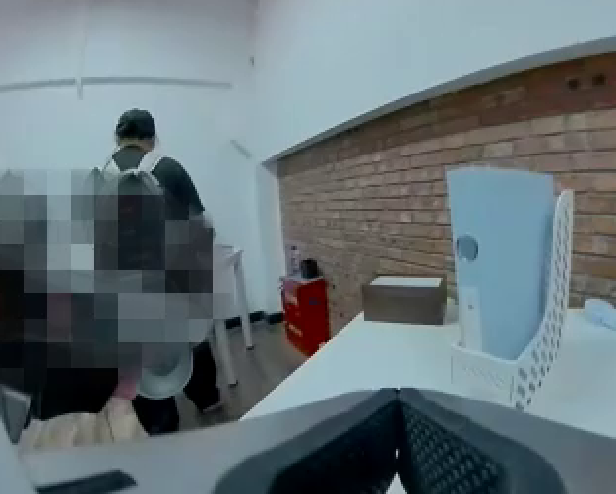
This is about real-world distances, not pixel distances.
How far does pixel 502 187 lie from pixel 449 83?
2.398 feet

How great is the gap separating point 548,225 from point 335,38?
1.413m

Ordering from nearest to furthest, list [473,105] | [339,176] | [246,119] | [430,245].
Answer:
[473,105] < [430,245] < [339,176] < [246,119]

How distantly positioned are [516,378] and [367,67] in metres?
1.252

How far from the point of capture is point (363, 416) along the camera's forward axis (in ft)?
0.282

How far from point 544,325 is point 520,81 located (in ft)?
2.620

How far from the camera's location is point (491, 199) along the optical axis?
0.270m

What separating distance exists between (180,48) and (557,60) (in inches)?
103.23

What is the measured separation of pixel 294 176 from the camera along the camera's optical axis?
223.6 cm

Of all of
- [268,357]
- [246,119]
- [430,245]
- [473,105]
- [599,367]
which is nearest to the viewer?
[599,367]

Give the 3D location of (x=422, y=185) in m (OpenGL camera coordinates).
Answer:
(0.447, 0.251, -1.115)

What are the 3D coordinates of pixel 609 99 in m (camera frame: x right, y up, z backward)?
(0.731, 0.399, -0.452)

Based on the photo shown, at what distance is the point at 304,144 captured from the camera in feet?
6.013

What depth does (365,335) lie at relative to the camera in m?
0.648

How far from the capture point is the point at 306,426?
0.083 m

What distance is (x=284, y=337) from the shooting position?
2353 millimetres

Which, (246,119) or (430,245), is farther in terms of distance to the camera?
(246,119)

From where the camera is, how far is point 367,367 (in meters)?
0.521

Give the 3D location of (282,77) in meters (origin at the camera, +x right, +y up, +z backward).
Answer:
(-0.219, 1.123, -1.901)

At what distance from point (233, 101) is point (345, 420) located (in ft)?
8.940

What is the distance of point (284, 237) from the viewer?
2562mm

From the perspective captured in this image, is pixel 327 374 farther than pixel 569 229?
Yes

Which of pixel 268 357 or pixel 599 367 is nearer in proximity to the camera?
pixel 599 367
